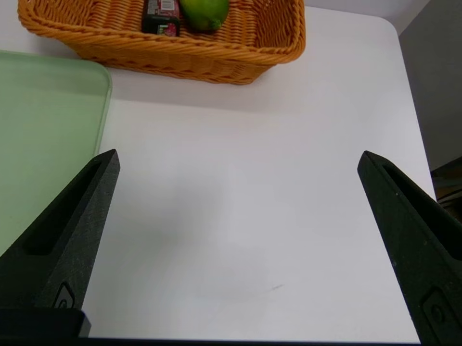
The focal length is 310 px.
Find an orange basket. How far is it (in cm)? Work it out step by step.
Location: (125, 47)
Edge pixels: (63, 42), (305, 42)
Apparent size = 305 - 63 = 242 px
Actual size ≈ 25.5 cm
Distance = focal length * actual size / apparent size = 310 * 25.5 / 242 = 32.7 cm
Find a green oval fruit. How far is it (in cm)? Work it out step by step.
Location: (206, 23)
Edge pixels: (185, 15), (227, 15)
Apparent size = 227 - 185 = 42 px
Actual size ≈ 5.3 cm
Distance = focal length * actual size / apparent size = 310 * 5.3 / 42 = 39.1 cm
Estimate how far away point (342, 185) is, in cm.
37.0
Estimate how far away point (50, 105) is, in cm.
36.4
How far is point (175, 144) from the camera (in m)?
0.366
